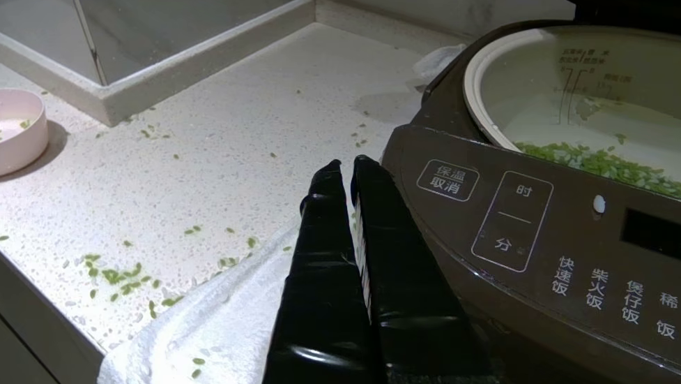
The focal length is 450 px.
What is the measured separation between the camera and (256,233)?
419 mm

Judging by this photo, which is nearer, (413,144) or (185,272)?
(413,144)

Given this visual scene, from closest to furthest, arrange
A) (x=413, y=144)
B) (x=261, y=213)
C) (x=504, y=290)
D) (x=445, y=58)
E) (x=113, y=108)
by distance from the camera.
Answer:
1. (x=504, y=290)
2. (x=413, y=144)
3. (x=261, y=213)
4. (x=113, y=108)
5. (x=445, y=58)

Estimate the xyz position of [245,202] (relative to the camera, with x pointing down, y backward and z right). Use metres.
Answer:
(0.010, -0.449, -0.096)

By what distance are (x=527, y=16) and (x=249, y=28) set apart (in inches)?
15.29

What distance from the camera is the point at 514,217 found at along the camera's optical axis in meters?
0.174

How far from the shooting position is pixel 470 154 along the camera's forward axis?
20.0 centimetres

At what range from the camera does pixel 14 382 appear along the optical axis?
605mm

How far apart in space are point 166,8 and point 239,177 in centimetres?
24.9

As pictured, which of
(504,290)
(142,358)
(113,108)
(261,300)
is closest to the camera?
(504,290)

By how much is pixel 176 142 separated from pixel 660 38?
0.470 meters

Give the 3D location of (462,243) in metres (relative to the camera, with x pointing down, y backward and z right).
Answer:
(0.019, -0.167, 0.045)

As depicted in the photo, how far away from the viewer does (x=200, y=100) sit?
0.585 m

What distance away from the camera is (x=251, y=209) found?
1.451ft

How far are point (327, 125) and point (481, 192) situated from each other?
0.387 meters

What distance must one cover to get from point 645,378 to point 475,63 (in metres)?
0.239

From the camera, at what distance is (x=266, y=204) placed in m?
0.448

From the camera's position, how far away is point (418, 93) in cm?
61.6

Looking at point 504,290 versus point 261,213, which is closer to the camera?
point 504,290

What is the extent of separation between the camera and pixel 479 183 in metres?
0.188

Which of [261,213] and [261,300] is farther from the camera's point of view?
[261,213]

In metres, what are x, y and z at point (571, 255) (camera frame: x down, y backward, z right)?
(0.022, -0.160, 0.080)

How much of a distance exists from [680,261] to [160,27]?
56.8 centimetres
